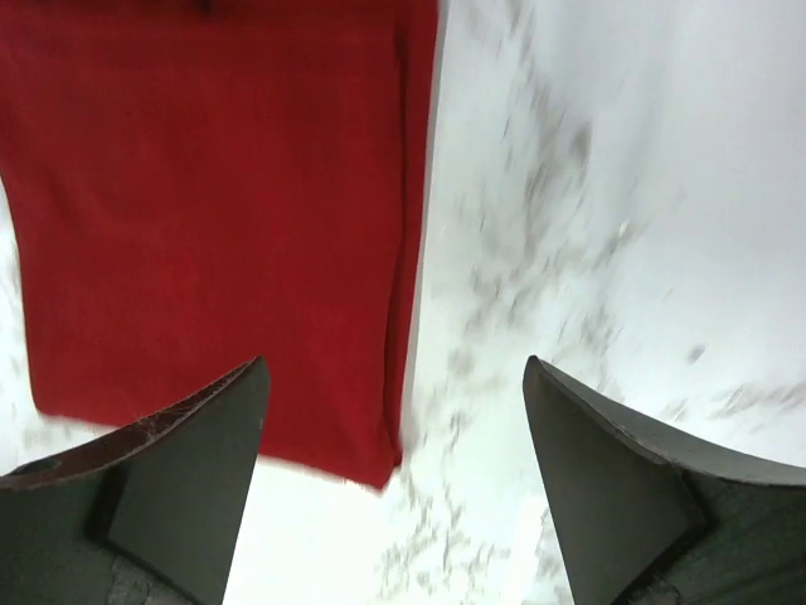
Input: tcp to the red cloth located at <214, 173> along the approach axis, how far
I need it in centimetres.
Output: Approximately 11.0 cm.
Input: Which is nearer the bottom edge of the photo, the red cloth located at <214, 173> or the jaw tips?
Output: The jaw tips are closer to the bottom edge than the red cloth located at <214, 173>.
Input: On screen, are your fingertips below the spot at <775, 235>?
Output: Yes.
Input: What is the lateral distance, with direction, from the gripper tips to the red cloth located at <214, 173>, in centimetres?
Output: 8.2 cm to the left to line up with the red cloth located at <214, 173>.
